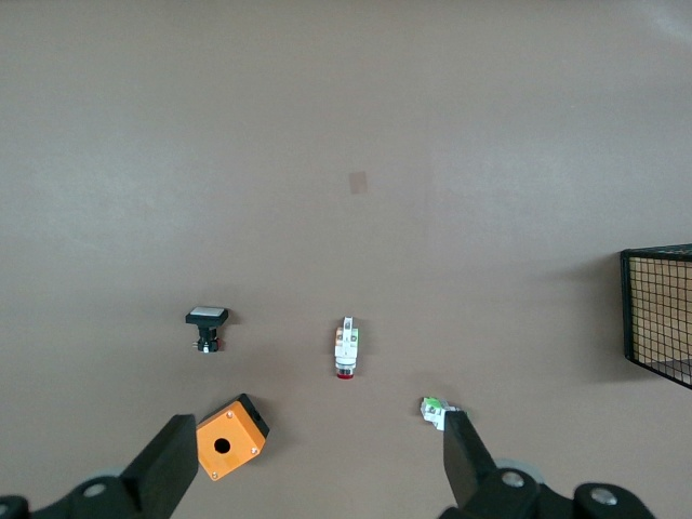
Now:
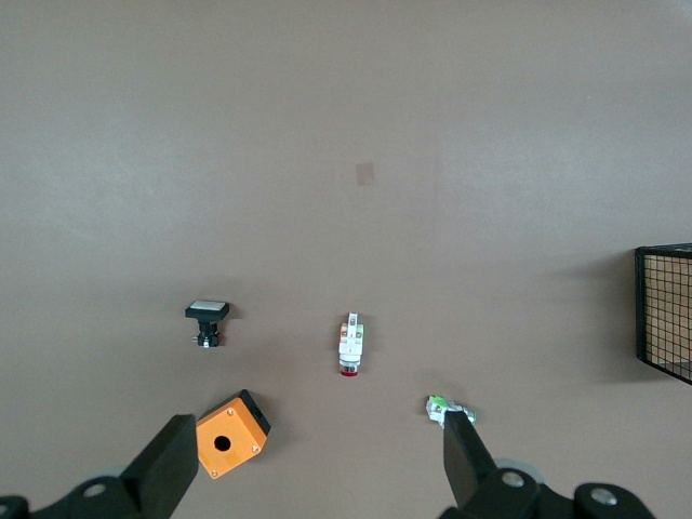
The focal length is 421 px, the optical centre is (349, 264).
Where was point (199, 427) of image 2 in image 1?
[199, 430]
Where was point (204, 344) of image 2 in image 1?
[204, 349]
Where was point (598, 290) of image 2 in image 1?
[586, 292]
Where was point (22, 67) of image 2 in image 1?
[28, 85]
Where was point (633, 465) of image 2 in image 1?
[624, 463]
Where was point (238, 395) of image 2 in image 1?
[237, 398]
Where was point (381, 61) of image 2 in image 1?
[371, 74]
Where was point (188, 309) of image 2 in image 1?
[188, 316]
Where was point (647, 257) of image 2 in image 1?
[631, 260]
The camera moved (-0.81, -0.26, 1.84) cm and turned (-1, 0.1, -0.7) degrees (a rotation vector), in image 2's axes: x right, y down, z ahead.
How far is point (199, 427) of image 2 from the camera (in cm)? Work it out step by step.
In image 1: (199, 430)
Lens distortion: small
Without the rotation = (199, 430) rotated by (1, -0.1, 0.7) degrees = (197, 420)
Disparity in y = 420 - 427 = -7 px, too small to triangulate
Estimated depth ≈ 53.6 cm
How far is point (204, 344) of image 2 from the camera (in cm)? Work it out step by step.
In image 1: (204, 349)
Lens distortion: small
Without the rotation = (204, 349) rotated by (1, -0.1, 0.7) degrees = (203, 340)
Disparity in y = 340 - 344 = -4 px, too small to triangulate
Estimated depth ≈ 57.2 cm
